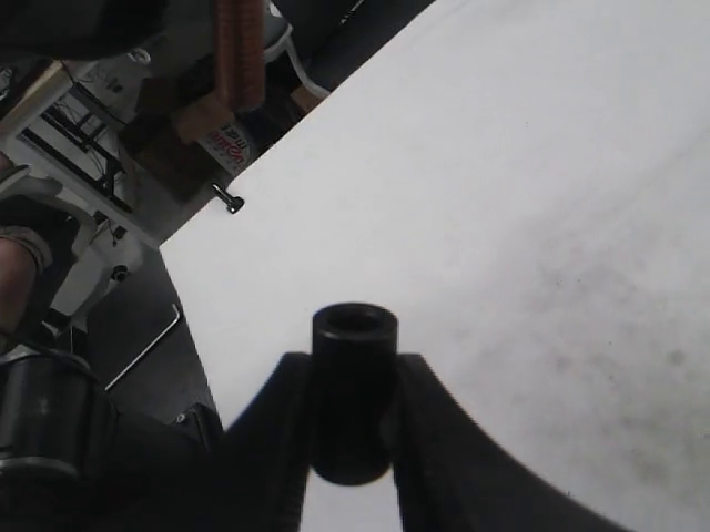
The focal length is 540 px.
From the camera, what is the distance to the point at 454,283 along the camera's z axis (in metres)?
0.423

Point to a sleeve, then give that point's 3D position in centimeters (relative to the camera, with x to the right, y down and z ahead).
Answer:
[355,331], at (-0.1, 1.7, 10.5)

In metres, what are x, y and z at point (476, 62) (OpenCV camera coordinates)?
(0.122, -0.186, 0.565)

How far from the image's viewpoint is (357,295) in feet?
1.536

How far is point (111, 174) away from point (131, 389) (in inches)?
91.87

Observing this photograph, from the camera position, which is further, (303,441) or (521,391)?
(521,391)

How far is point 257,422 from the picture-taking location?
86 millimetres

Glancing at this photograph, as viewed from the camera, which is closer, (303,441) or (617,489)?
(303,441)

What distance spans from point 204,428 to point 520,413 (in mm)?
266

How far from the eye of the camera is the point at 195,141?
2.062m

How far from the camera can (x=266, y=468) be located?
0.241ft

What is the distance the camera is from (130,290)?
67.2cm

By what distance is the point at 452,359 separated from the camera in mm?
388

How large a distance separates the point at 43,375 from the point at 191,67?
1.883 metres

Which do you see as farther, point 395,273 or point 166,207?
point 166,207

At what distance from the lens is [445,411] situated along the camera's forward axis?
0.091 m

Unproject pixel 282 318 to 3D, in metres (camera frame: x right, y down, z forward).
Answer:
(-0.071, 0.071, 0.502)

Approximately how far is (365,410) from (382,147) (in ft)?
1.572
